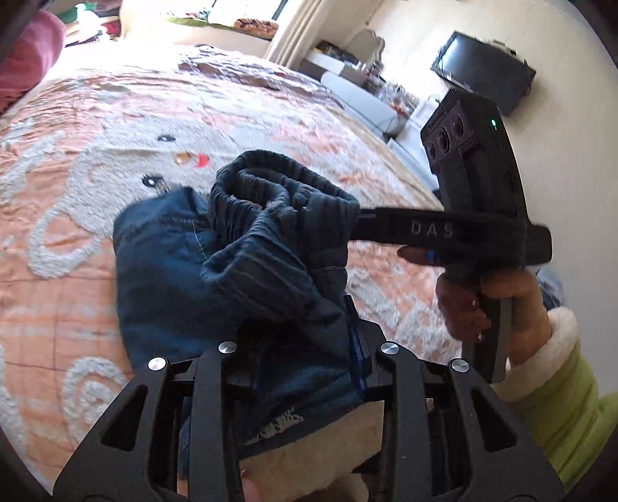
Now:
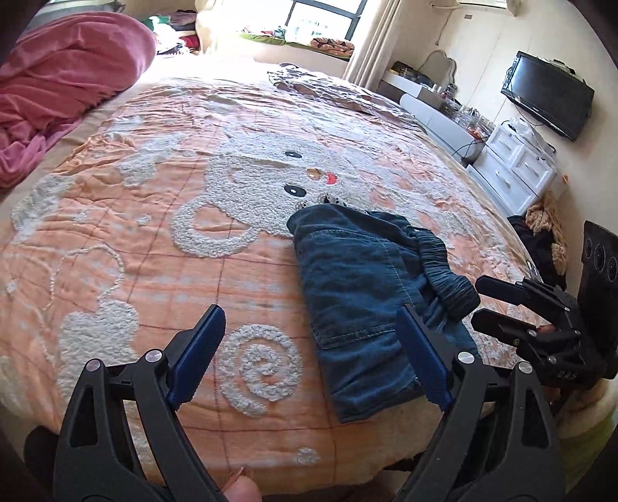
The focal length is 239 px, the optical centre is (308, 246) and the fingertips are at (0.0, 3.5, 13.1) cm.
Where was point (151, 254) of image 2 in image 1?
[10, 281]
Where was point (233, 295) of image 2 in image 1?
[70, 323]
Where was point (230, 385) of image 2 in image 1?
[76, 427]
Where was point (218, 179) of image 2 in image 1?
[77, 180]
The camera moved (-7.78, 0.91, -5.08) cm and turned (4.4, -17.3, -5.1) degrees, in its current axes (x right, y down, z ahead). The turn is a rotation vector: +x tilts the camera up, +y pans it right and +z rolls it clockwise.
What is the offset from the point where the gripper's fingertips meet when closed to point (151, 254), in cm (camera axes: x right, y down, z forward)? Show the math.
Match in image 1: (10, 281)
Lens distortion: large, but it mostly cancels out here
Corrected for the turn = (10, 281) rotated by (-4.4, 17.3, 5.1) degrees = (143, 271)
Parallax in y = 271 - 254 = 17 px
Pixels from centre = 271 - 246 = 25 px
Depth = (focal length * move down - pixels from centre * move ahead) / parallax = (239 * 0.91 - 25 * (-5.08)) / 17 = (217.49 - (-127)) / 17 = 344.49 / 17 = 20.3 cm
Right of the camera ~ -15.9 cm
Down from the camera ~ 0.8 cm
Offset = (right, down, depth) - fingertips = (-15.9, 0.8, 20.3) - (0.0, 3.5, 13.1) = (-15.9, -2.7, 7.2) cm
Between the fingers? no
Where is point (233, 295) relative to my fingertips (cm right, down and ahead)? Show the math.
Match in image 1: (70, 323)
Lens distortion: too large to triangulate
Depth ~ 19.3 cm
Right of the camera ~ -6.3 cm
Down from the camera ~ 4.2 cm
Offset = (right, down, depth) - fingertips = (-6.3, 4.2, 19.3) - (0.0, 3.5, 13.1) = (-6.3, 0.7, 6.2) cm
Between the fingers? no
